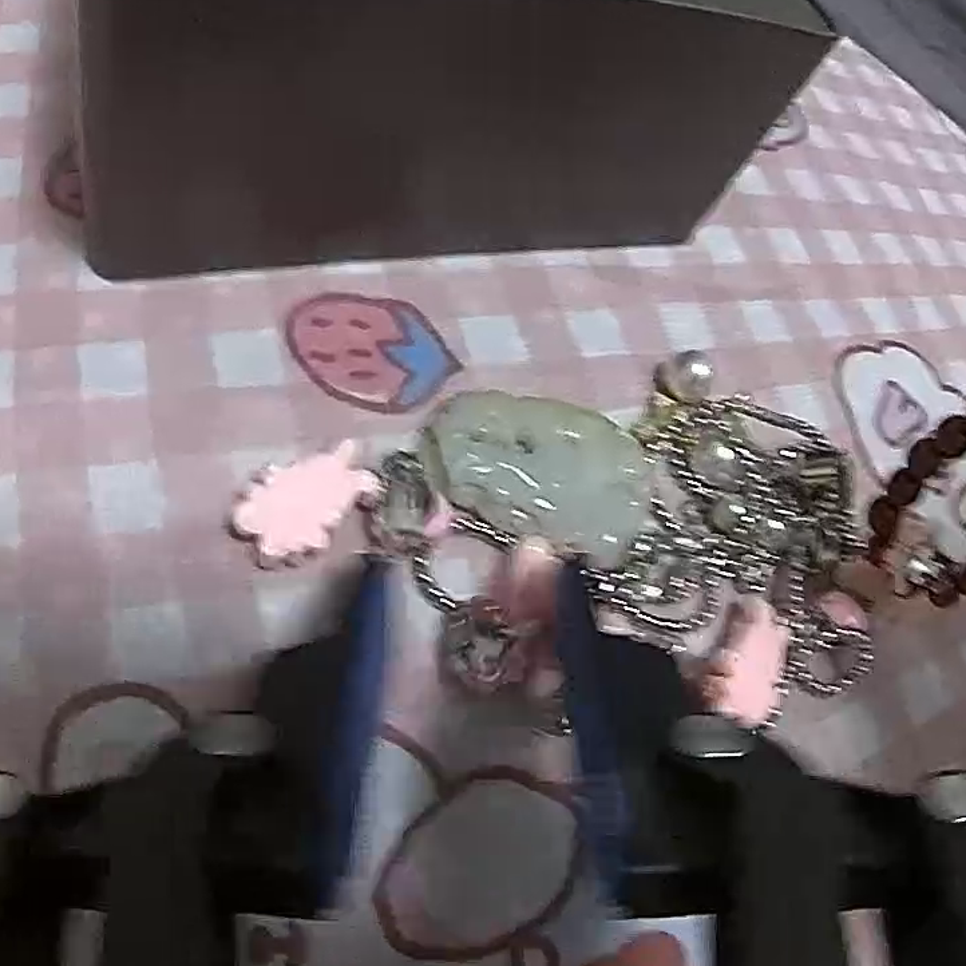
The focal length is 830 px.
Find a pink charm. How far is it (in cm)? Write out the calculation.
Position in the image: (292, 511)
Edge pixels: (276, 467), (332, 534)
Size in pixels = sqrt((332 - 276)**2 + (534 - 467)**2) = 87 px
Actual size ~ 1.4 cm
Distance = focal length * actual size / size in pixels = 830 * 1.4 / 87 = 13.4 cm
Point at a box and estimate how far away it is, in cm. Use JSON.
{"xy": [381, 16], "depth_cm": 11.1}
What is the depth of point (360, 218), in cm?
15.1
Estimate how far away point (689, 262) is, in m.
0.19
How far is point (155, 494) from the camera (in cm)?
12.4
